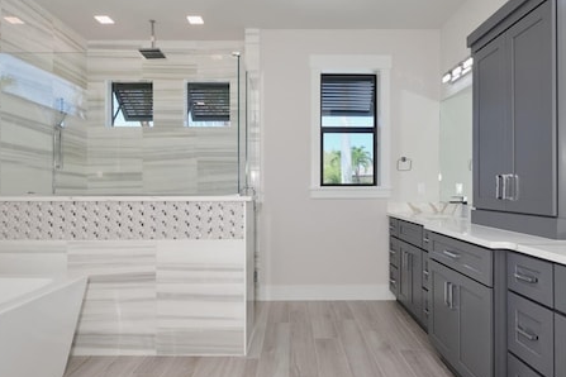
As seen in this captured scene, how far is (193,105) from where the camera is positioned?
120 inches

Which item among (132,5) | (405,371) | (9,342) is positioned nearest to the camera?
(9,342)

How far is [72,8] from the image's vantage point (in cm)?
376

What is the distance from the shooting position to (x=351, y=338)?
300 cm

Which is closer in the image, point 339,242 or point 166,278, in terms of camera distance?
point 166,278

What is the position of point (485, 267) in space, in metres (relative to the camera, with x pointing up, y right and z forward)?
(-0.38, 0.98, 1.88)

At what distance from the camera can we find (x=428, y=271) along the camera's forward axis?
2753mm

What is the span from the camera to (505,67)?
2209 millimetres

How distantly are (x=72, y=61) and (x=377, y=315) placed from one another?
130 inches

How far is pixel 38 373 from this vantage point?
85.1 inches

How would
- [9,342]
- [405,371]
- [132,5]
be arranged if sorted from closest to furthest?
[9,342]
[405,371]
[132,5]

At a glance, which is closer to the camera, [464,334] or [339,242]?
[464,334]

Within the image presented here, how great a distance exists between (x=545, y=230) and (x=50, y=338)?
2.62 m

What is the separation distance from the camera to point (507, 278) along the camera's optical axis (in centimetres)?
180

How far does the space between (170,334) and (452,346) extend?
1.84 m

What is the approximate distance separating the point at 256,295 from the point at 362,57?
2.68 metres

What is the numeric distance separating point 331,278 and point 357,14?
2600 millimetres

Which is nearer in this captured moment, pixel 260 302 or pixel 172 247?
pixel 172 247

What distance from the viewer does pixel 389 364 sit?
2.53m

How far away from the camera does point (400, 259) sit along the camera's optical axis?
3.60 metres

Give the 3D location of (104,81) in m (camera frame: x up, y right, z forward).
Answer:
(0.83, -1.38, 3.22)

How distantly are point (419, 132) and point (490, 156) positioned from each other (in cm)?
178

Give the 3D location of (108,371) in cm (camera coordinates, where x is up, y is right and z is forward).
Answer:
(-115, -109, 255)
